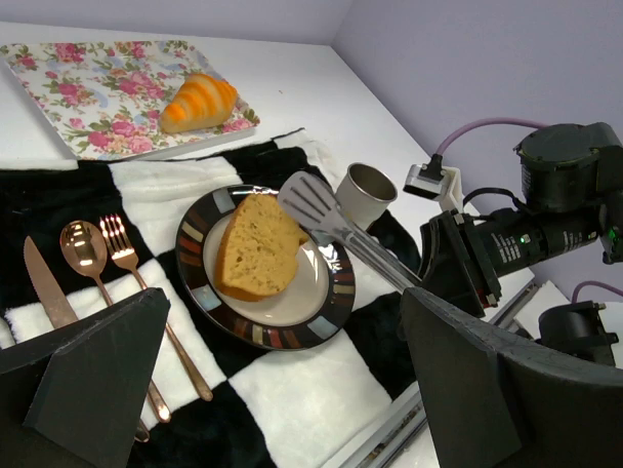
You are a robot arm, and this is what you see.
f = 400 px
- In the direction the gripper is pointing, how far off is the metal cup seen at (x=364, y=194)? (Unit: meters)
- Roughly 0.301 m ahead of the tips.
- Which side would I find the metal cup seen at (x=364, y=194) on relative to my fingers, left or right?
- The metal cup seen at (x=364, y=194)? right.
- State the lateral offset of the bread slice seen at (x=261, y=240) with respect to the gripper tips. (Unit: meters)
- Just about 0.034 m to the left.
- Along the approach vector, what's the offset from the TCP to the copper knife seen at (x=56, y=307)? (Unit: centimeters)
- 9.9 cm forward.
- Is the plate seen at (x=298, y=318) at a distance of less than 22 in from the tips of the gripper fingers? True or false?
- true
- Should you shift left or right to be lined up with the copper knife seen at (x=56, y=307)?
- I'm going with left.
